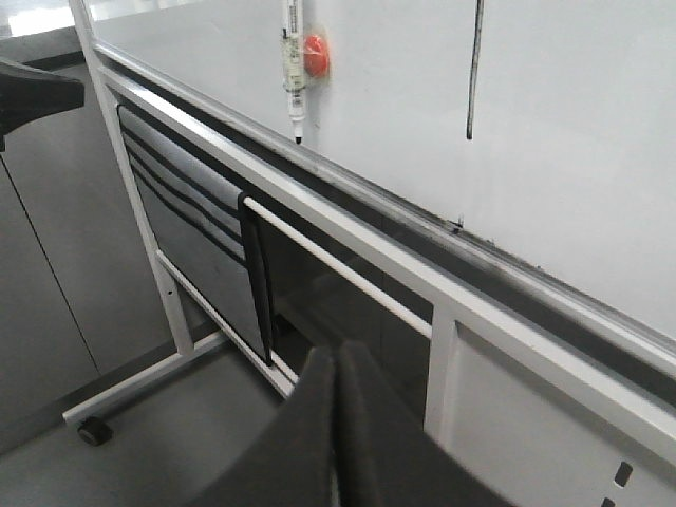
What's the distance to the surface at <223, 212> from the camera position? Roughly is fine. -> Approximately 26 inches.
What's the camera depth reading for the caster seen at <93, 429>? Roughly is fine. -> Roughly 47 inches.
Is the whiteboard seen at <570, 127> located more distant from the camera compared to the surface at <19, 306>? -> nope
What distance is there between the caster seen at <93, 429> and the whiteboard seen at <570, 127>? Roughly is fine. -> Best guess: 50 inches.
